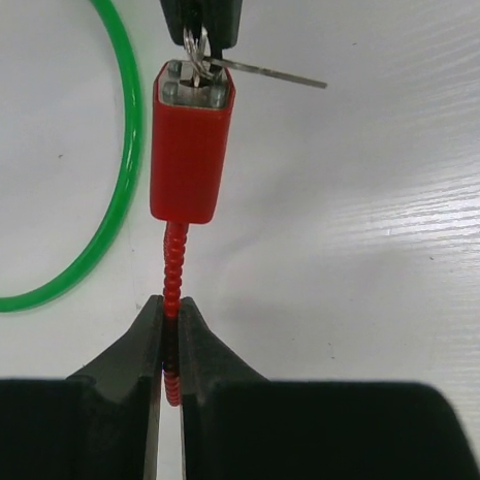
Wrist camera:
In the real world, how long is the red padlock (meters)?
Roughly 0.035 metres.
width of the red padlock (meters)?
My estimate is 0.018 metres.
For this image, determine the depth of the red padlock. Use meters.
That's 0.093 metres.
